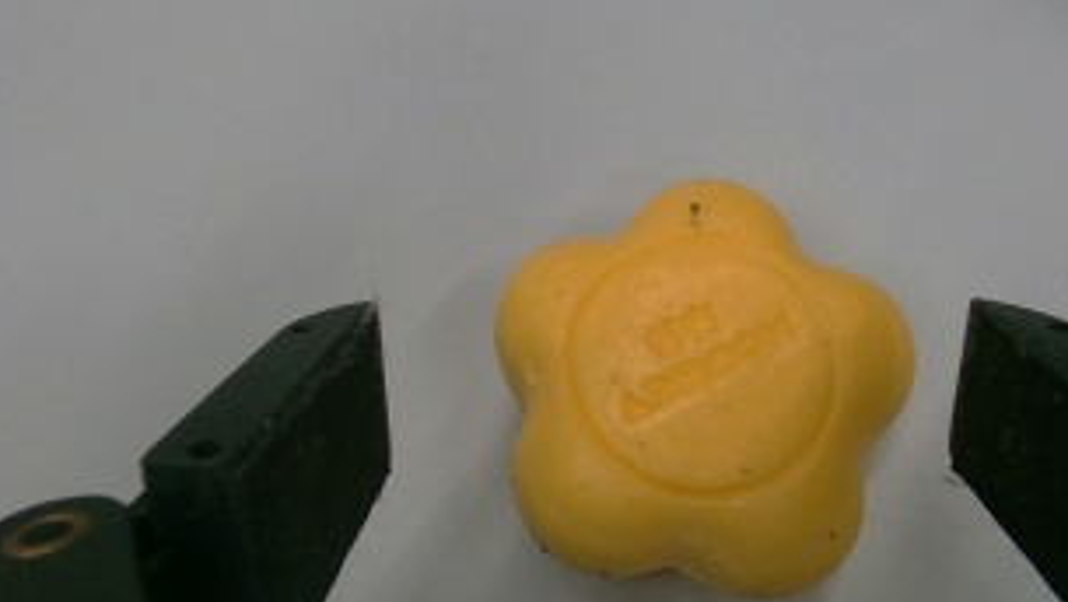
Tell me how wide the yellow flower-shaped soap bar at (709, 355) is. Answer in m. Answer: 0.059 m.
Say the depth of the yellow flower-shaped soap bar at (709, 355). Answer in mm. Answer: 108 mm.
